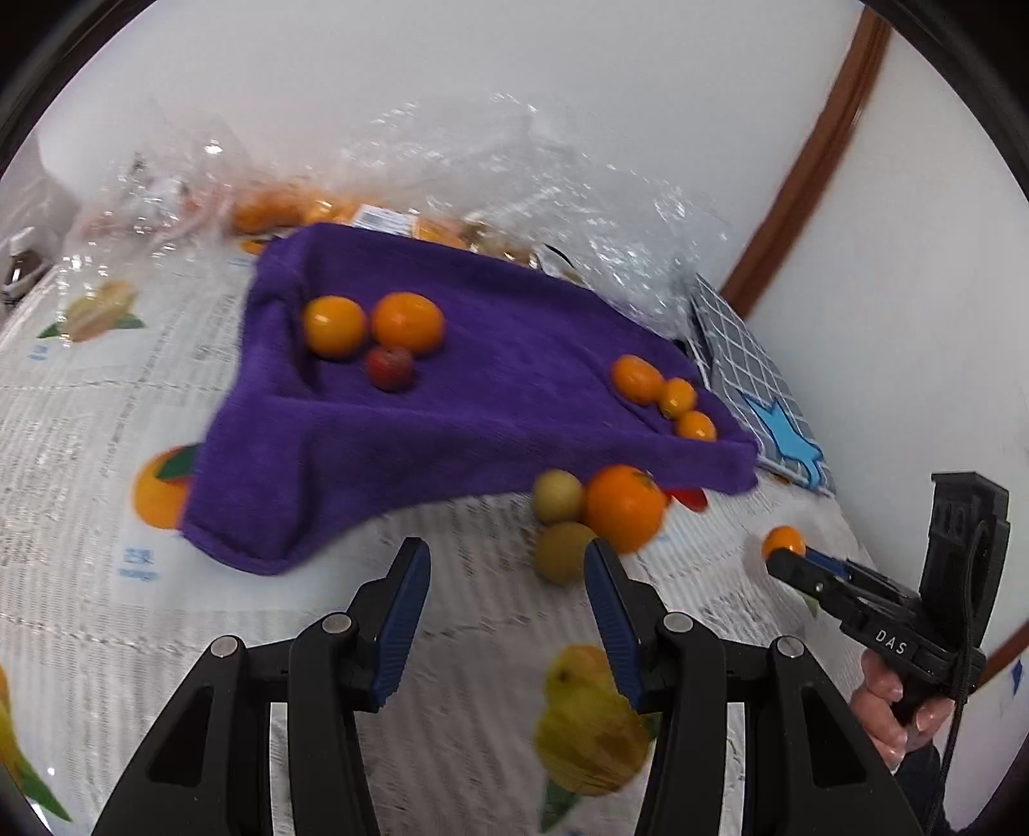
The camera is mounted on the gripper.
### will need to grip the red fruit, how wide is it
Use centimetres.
Around 2.5 centimeters across.

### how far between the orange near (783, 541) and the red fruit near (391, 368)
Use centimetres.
Roughly 24.7 centimeters in a straight line.

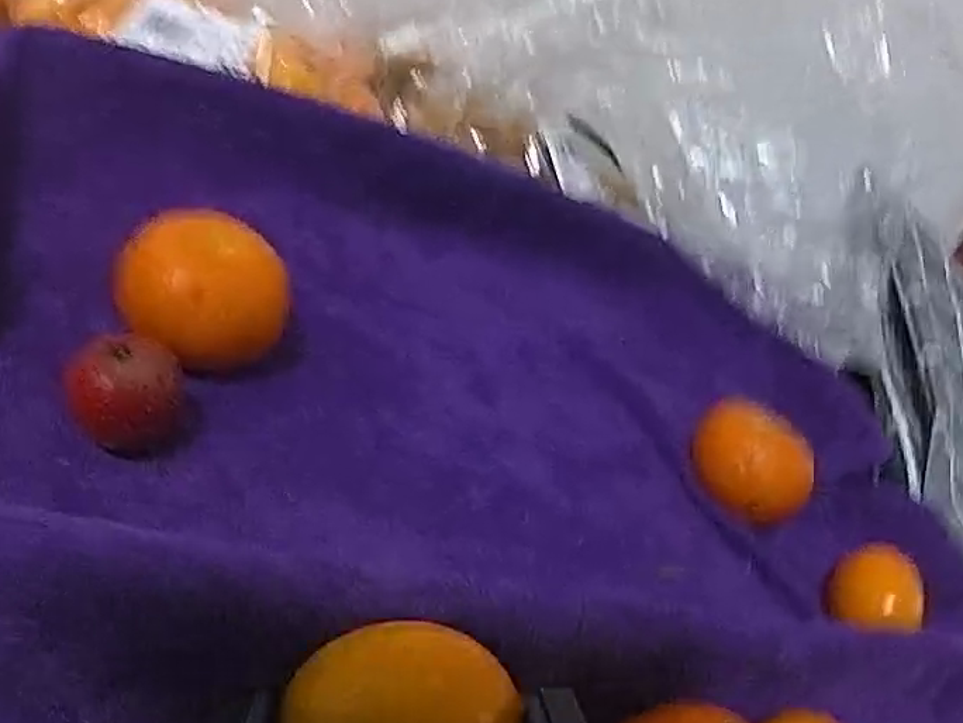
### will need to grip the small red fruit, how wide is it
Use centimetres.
Around 2.4 centimeters across.

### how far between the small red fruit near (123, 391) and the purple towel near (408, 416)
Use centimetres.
Roughly 8.5 centimeters in a straight line.

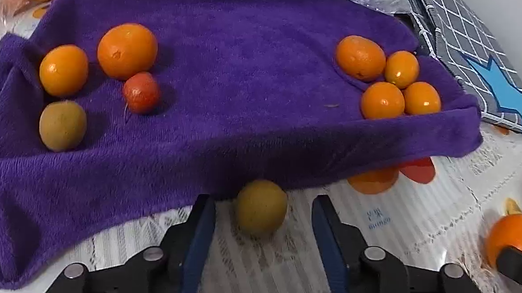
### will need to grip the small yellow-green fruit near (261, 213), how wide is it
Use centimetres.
Around 2.3 centimeters across.

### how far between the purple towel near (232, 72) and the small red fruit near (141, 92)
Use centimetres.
Roughly 7.2 centimeters in a straight line.

